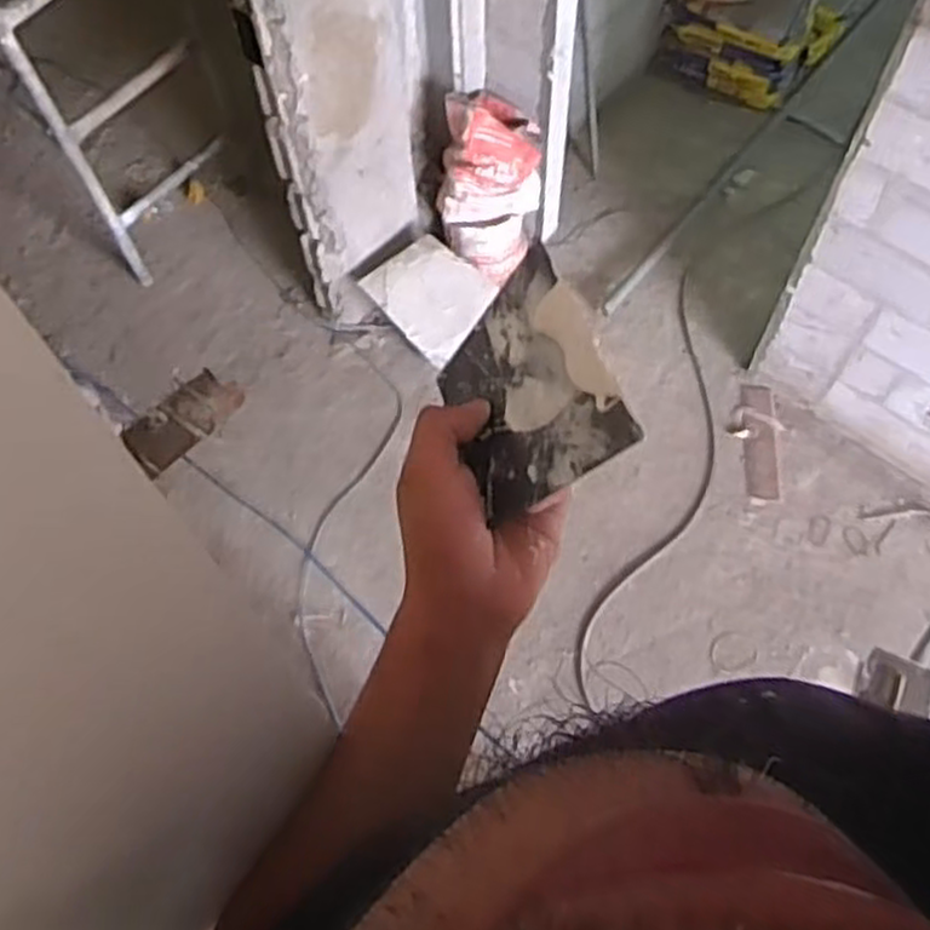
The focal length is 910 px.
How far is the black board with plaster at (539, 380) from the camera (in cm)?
46.9
